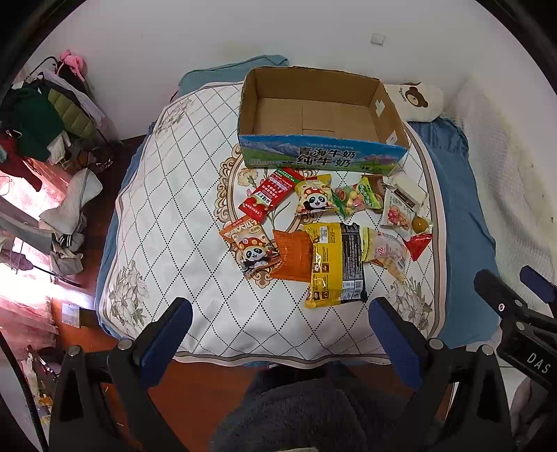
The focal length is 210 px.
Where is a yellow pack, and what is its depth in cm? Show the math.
Pixel: (337, 267)
Opposite edges: (327, 222), (336, 304)
Apparent span = sqrt((336 - 327)**2 + (304 - 222)**2) = 82 px
Actual span ~ 15.3 cm
Distance = focal length * actual span / apparent span = 210 * 15.3 / 82 = 39.2 cm
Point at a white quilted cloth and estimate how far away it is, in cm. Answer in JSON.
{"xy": [192, 179], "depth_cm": 41.6}
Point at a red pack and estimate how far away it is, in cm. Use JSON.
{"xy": [281, 182], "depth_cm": 41.8}
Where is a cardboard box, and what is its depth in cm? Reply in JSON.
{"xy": [300, 116], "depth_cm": 47.0}
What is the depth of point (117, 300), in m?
0.370
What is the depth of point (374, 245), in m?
0.383
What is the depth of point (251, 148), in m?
0.363
